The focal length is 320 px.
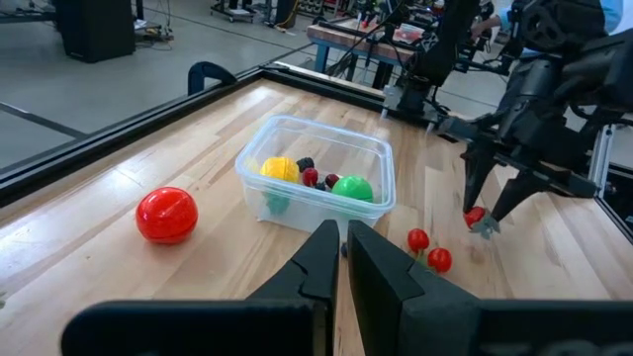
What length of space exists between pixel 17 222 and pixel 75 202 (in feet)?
0.153

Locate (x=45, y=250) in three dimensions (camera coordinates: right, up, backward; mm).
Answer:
(-236, -60, -274)

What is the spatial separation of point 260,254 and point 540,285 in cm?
31.4

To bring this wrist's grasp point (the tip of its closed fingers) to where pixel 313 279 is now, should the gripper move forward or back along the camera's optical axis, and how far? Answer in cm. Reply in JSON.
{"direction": "back", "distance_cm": 4.5}

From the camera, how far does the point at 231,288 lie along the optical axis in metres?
0.280

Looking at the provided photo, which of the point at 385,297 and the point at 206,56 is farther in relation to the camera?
the point at 206,56

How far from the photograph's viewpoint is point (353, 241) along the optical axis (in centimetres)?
9.2

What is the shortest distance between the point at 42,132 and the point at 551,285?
8.412ft

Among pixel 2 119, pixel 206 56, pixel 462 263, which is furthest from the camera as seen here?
pixel 206 56

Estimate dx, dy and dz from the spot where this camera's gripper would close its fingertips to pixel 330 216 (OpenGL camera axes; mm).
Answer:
(2, -17, -226)

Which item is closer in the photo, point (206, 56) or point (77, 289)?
point (77, 289)

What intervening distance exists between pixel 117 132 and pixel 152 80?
2.886 m

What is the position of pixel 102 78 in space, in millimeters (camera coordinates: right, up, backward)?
(-1865, 882, -2726)

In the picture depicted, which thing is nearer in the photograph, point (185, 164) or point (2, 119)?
point (185, 164)

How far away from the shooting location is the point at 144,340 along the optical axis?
0.035m

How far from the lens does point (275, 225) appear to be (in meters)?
0.358

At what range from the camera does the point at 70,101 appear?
2.305 metres

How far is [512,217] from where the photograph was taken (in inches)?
18.47

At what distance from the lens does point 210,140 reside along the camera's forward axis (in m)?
0.484

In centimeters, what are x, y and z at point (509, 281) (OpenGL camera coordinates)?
(21.2, -11.2, -35.4)

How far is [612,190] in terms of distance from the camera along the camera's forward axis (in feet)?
2.093

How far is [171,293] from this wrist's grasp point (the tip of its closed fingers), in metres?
0.217

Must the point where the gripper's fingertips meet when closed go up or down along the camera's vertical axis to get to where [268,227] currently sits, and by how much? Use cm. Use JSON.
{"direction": "down", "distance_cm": 3.2}

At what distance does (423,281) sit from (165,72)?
3.554 meters

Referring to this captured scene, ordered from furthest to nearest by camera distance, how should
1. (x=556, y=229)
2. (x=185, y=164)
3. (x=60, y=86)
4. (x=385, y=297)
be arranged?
(x=60, y=86), (x=556, y=229), (x=185, y=164), (x=385, y=297)

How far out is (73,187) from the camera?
343 mm

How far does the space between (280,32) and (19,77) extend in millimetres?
3263
